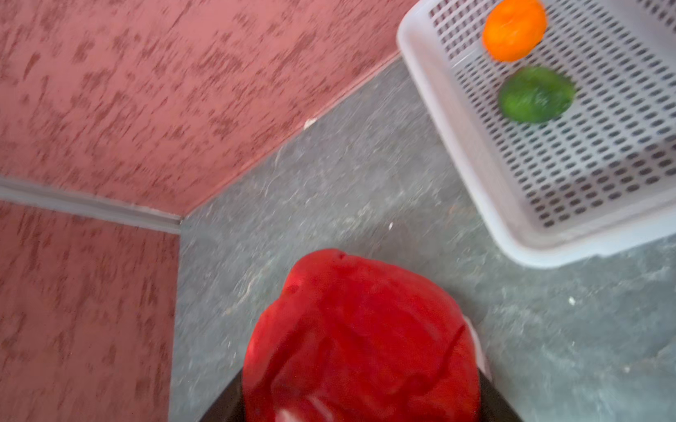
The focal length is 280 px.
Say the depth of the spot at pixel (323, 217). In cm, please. 52.3
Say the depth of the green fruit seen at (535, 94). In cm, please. 28.9
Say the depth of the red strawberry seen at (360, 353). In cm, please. 6.8
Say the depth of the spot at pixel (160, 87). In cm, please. 50.8
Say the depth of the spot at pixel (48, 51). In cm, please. 42.7
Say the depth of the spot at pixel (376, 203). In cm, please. 45.8
